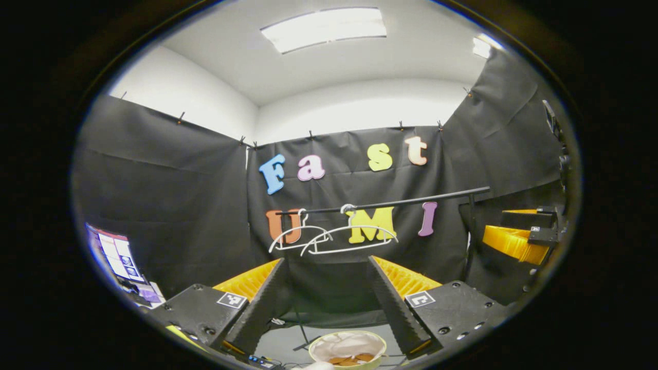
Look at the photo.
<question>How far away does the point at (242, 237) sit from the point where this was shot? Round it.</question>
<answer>109 cm.</answer>
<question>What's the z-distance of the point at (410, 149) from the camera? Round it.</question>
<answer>109 cm.</answer>
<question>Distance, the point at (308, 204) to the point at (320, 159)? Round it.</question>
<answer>I'd say 40 cm.</answer>
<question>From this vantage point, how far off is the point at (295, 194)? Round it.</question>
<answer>122 cm, roughly.</answer>
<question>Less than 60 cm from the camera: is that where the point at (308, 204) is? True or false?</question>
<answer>false</answer>
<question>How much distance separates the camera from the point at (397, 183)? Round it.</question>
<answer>I'd say 108 cm.</answer>
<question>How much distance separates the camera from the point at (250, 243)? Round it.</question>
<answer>Its depth is about 113 cm.</answer>
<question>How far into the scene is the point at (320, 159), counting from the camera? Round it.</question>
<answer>I'd estimate 125 cm.</answer>
